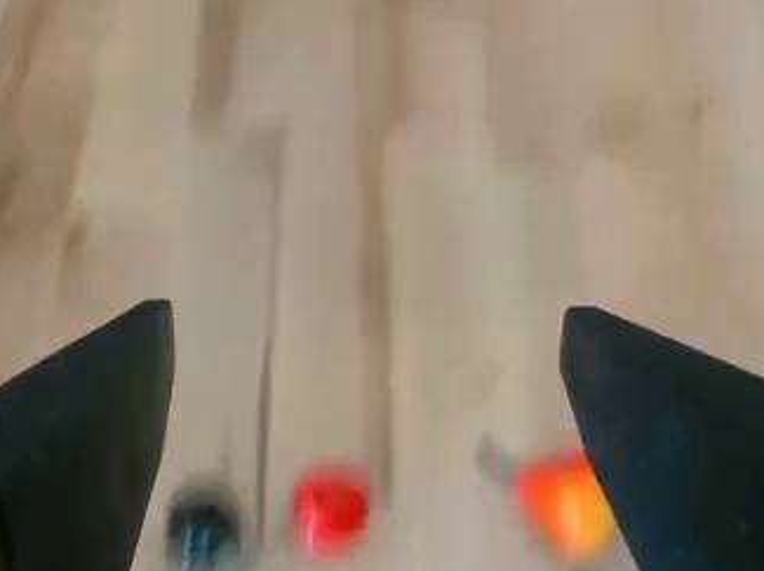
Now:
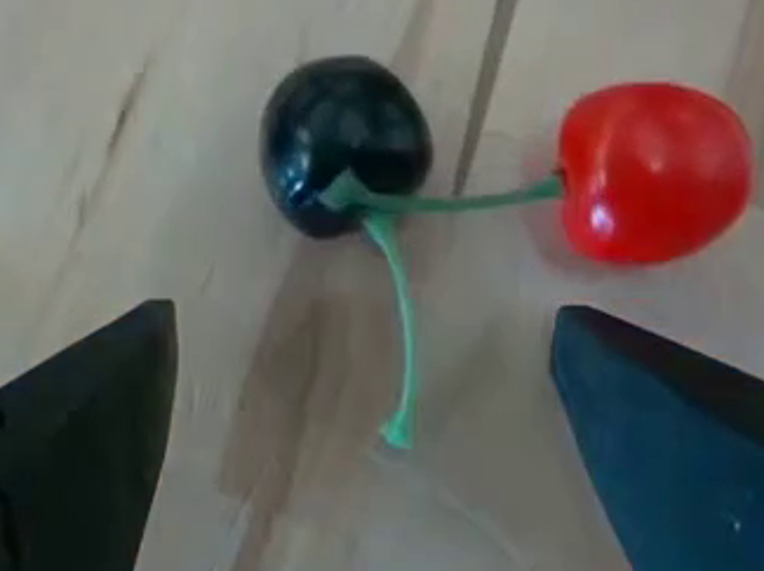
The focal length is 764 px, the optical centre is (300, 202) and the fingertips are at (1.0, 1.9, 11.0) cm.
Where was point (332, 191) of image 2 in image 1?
[202, 561]
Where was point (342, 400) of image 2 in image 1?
out of view
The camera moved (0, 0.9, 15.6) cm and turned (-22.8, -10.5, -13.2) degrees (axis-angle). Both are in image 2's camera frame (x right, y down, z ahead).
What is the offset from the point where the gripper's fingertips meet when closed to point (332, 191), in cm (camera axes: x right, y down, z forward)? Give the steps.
Same point in image 1: (202, 561)
Lens distortion: small, but there's too little parallax to triangulate reliably
Depth by eye ≈ 9.9 cm
Right of the camera = (x − centre x) × depth ÷ focal length = (332 − 300) × 9.9 ÷ 764 = 0.4 cm
Down from the camera = (y − centre y) × depth ÷ focal length = (191 − 202) × 9.9 ÷ 764 = -0.1 cm
From the fingertips = (right, down, depth) − fingertips = (0.4, -0.1, 9.9) − (1.0, 1.9, 11.0) = (-0.6, -2.0, -1.1) cm
Would the fingertips close on that exact spot? no
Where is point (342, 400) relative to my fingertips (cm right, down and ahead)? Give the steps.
Same point in image 1: out of view, so can't triangulate
Depth by eye ≈ 11.3 cm
Right of the camera = (x − centre x) × depth ÷ focal length = (342 − 300) × 11.3 ÷ 764 = 0.6 cm
Down from the camera = (y − centre y) × depth ÷ focal length = (400 − 202) × 11.3 ÷ 764 = 2.9 cm
From the fingertips = (right, down, depth) − fingertips = (0.6, 2.9, 11.3) − (1.0, 1.9, 11.0) = (-0.4, 1.0, 0.3) cm
Would the fingertips close on that exact spot? maybe
